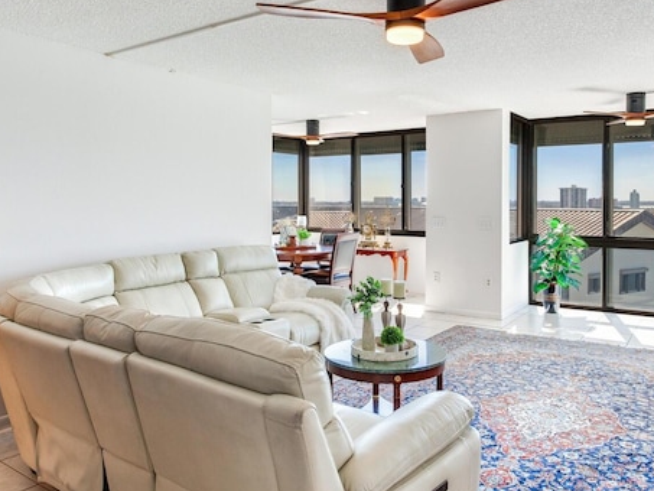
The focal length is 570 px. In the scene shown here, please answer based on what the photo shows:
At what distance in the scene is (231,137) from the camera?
5.21 m

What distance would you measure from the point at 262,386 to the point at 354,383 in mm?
2820

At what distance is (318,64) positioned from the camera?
4.35 m

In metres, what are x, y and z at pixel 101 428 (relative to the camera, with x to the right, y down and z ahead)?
(-0.86, 0.70, 2.23)

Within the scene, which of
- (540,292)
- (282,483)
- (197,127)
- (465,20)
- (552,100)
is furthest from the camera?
(540,292)

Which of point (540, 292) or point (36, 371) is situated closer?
point (36, 371)

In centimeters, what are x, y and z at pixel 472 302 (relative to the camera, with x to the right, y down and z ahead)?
(172, 67, 678)

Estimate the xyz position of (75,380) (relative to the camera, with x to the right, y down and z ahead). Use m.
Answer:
(-0.96, 0.51, 2.23)

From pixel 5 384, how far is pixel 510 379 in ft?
11.1

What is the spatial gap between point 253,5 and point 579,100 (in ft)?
14.0

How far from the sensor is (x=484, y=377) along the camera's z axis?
14.6 ft

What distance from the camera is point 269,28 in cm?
347

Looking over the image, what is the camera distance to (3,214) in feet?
11.7

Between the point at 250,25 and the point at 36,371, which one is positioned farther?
the point at 250,25

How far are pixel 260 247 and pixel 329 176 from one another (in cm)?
423

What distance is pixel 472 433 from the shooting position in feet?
7.02

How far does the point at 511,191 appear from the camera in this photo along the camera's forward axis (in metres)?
6.97

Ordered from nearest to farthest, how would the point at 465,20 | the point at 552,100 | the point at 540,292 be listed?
the point at 465,20 → the point at 552,100 → the point at 540,292

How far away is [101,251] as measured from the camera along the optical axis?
4.16 m

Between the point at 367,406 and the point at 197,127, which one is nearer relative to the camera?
the point at 367,406

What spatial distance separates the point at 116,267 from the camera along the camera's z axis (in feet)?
13.2

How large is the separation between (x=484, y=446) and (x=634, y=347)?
290 centimetres

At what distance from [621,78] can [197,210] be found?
384cm
